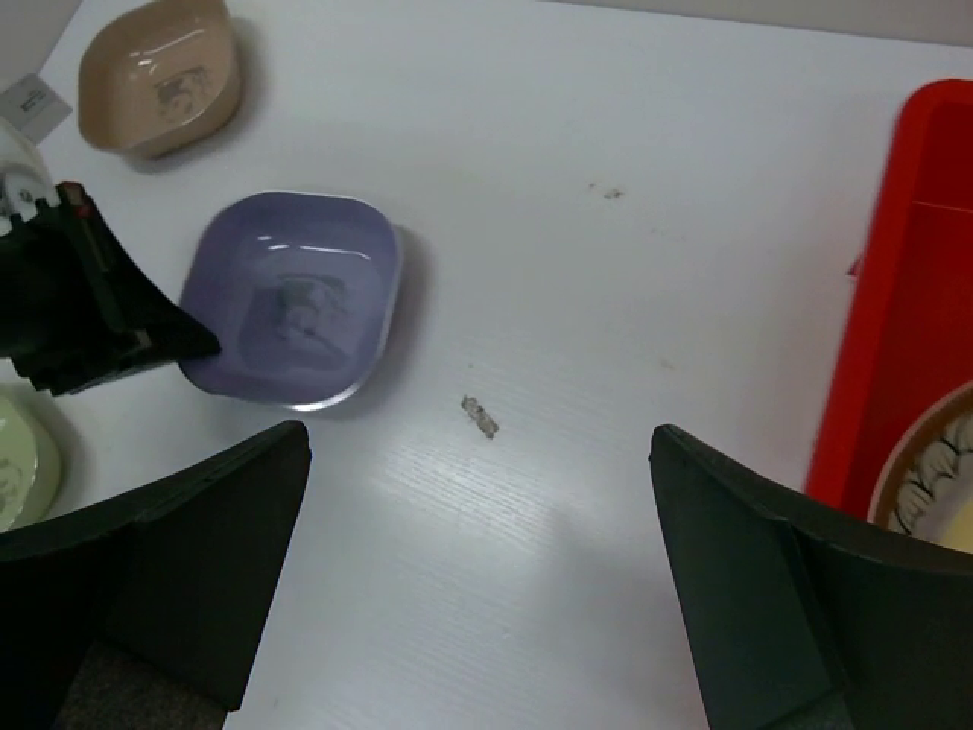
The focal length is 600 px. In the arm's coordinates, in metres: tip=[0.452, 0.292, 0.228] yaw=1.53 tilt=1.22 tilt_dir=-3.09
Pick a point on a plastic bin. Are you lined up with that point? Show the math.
Plastic bin: pixel (912, 289)
Going straight down, the gripper lands at: (583, 510)
Error right in the image ≈ 0.187 m
Error up in the image ≈ 0.113 m
Image right, in the arm's axes = (cos(yaw), sin(yaw)) = (cos(1.53), sin(1.53)) = (0.041, 0.999)
Image up, in the arm's axes = (-sin(yaw), cos(yaw)) = (-0.999, 0.041)
Move = error right × image right + error up × image up = 0.187 × (0.041, 0.999) + 0.113 × (-0.999, 0.041) = (-0.105, 0.191) m
New position = tip + move = (0.452, 0.292) + (-0.105, 0.191) = (0.347, 0.483) m
Length of the move = √((-0.105)² + 0.191²) = 0.218 m
Lined up (within 0.02 m)? 0.218 ≥ 0.02, so no
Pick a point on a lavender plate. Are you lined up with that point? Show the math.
Lavender plate: pixel (298, 297)
Going straight down, the gripper lands at: (583, 510)
Error right in the image ≈ -0.188 m
Error up in the image ≈ 0.145 m
Image right, in the arm's axes = (cos(yaw), sin(yaw)) = (cos(1.53), sin(1.53)) = (0.041, 0.999)
Image up, in the arm's axes = (-sin(yaw), cos(yaw)) = (-0.999, 0.041)
Move = error right × image right + error up × image up = -0.188 × (0.041, 0.999) + 0.145 × (-0.999, 0.041) = (-0.153, -0.182) m
New position = tip + move = (0.452, 0.292) + (-0.153, -0.182) = (0.299, 0.110) m
Length of the move = √((-0.153)² + (-0.182)²) = 0.238 m
Lined up (within 0.02 m)? 0.238 ≥ 0.02, so no
